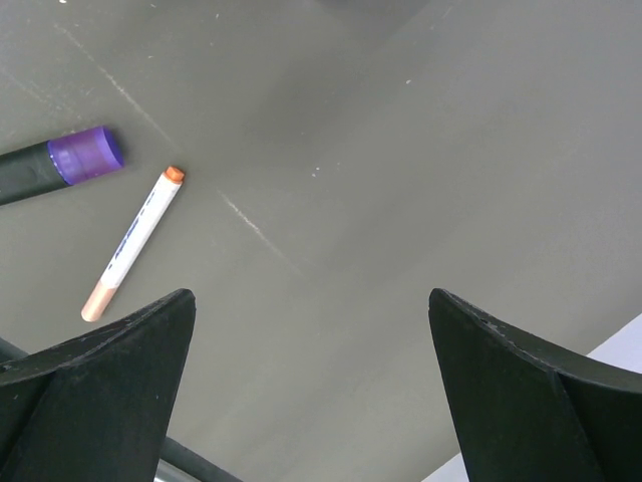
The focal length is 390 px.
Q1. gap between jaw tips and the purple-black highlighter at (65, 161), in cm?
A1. 17.3 centimetres

